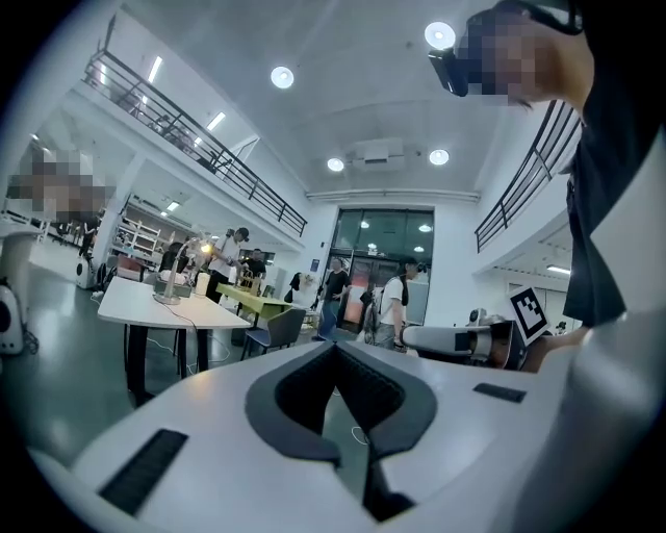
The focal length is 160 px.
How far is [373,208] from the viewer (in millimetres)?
5660

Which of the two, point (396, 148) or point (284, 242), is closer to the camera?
point (396, 148)

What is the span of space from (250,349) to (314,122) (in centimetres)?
578.2

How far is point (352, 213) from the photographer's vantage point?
19.540 feet

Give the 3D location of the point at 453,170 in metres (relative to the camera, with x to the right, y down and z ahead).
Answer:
(3.792, -3.042, 3.786)

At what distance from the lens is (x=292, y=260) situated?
5.98 metres

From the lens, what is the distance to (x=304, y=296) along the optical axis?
5.26 m

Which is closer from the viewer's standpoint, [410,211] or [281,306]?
[281,306]

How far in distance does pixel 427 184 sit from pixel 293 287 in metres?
5.91

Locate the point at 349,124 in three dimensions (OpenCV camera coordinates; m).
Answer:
(0.473, -4.132, 3.641)

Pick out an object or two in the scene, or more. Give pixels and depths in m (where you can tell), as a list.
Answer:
- dark chair [278, 331]: 1.342 m
- lamp [170, 283]
- white tabletop [145, 309]

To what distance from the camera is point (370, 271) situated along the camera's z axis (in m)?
5.10

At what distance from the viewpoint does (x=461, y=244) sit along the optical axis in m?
3.96

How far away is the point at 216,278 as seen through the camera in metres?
2.30

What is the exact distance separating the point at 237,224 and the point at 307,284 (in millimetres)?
2926

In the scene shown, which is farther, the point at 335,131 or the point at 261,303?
the point at 335,131

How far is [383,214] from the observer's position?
17.916 ft

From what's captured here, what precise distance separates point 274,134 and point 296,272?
4.69m
